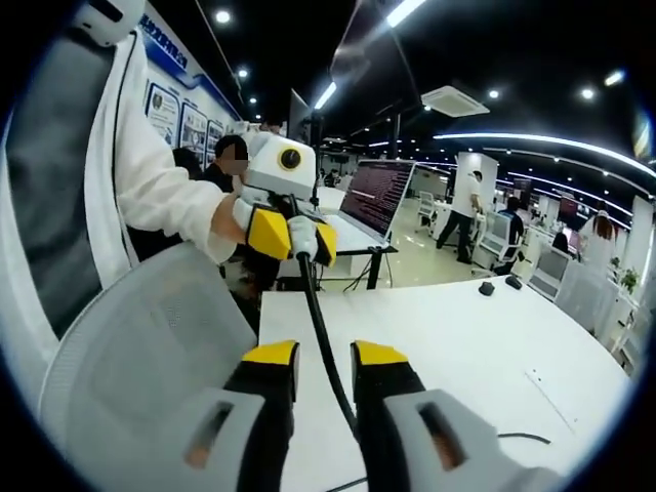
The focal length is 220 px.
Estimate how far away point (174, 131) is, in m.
1.599
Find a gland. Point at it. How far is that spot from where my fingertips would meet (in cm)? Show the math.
Where the fingertips would meet: pixel (335, 345), depth ~ 12.5 cm
Gland: pixel (302, 236), depth ~ 13.0 cm
Ahead = object depth - fingertip depth = 13.0 - 12.5 = 0.5 cm
Right of the fingertips ~ -2.0 cm
Down from the fingertips ~ -6.8 cm
Distance = sqrt(ahead**2 + right**2 + down**2) = sqrt(0.5**2 + (-2.0)**2 + (-6.8)**2) = 7.1 cm
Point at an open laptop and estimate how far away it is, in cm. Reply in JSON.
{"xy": [374, 200], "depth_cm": 65.1}
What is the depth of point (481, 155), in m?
4.446
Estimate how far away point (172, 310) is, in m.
0.215
